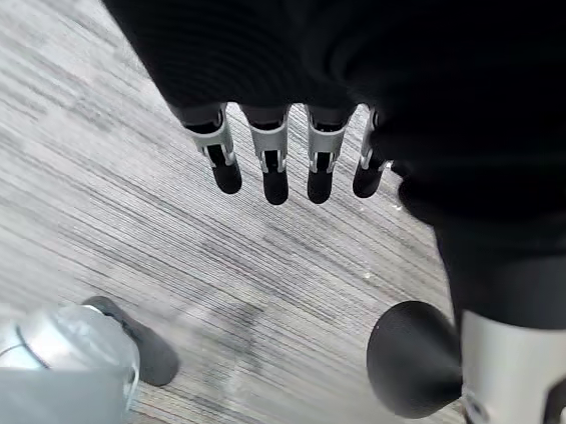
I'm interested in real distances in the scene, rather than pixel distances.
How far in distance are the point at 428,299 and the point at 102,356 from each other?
22.67 inches

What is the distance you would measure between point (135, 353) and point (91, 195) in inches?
12.11

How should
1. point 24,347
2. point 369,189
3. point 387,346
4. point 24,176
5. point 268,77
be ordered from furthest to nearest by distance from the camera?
point 387,346, point 24,176, point 24,347, point 369,189, point 268,77

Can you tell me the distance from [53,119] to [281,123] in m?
0.484

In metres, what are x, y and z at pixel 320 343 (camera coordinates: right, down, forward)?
(0.066, 0.233, 0.534)

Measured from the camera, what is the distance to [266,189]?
0.183 meters

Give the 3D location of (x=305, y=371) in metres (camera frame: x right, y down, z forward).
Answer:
(0.038, 0.277, 0.520)

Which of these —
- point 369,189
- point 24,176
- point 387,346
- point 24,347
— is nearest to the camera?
point 369,189

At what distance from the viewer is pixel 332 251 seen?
0.565 m

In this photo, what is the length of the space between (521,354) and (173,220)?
1.605ft

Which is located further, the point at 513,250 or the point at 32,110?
the point at 32,110

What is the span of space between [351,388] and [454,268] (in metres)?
0.565

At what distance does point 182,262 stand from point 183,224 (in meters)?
0.061

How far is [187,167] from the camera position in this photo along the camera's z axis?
0.516 meters

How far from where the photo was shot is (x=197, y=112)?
4.10 inches

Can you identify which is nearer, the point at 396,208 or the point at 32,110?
the point at 32,110

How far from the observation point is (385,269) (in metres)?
0.589

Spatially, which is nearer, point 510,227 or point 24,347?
point 510,227

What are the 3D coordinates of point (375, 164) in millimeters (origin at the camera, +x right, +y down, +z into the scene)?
(44, -23, 153)

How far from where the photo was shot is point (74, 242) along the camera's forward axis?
1.507ft

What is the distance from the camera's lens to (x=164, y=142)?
1.681 feet

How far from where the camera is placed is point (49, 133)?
0.472 m

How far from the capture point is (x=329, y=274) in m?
0.557
